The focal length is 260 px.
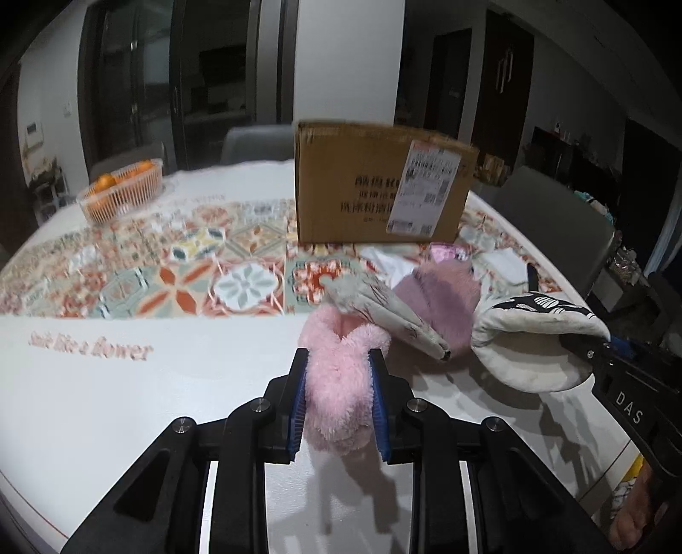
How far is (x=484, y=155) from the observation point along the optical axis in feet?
6.992

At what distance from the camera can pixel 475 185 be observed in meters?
2.072

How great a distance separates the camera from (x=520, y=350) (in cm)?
14.2

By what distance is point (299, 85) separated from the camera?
3.613 ft

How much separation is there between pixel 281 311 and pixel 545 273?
0.422 m

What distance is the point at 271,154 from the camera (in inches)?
27.00

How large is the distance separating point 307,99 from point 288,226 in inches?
48.75

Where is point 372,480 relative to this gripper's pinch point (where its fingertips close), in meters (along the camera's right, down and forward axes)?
(0.024, 0.096, 0.013)

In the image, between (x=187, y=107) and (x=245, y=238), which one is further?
(x=187, y=107)

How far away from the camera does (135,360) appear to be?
0.192 metres

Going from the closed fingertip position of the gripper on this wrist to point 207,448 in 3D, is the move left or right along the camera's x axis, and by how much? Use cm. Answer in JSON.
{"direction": "left", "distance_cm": 3.7}

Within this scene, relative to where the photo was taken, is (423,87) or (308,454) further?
(423,87)

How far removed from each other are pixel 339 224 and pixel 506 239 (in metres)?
0.332

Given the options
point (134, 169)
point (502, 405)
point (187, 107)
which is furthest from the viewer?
point (187, 107)

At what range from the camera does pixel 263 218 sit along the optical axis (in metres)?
0.404

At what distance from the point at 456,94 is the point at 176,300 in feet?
10.733

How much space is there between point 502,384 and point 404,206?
0.789 feet

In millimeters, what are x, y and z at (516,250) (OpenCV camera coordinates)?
(325, -72, 392)

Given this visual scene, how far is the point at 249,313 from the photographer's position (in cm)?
25.1

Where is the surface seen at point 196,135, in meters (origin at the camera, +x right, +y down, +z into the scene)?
(-1.848, -2.015, 2.626)

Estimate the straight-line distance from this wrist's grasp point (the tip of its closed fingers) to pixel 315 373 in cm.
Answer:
3.2

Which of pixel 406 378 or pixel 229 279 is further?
pixel 229 279

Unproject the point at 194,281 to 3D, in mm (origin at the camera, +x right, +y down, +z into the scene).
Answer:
(-172, -10, 282)

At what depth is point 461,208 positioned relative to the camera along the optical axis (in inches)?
13.00

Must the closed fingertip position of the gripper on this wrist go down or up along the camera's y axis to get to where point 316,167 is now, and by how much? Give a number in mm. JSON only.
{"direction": "up", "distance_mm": 172}

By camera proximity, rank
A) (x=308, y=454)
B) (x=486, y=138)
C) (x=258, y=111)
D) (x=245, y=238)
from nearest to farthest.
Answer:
(x=308, y=454)
(x=245, y=238)
(x=258, y=111)
(x=486, y=138)

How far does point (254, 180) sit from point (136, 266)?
0.351 metres
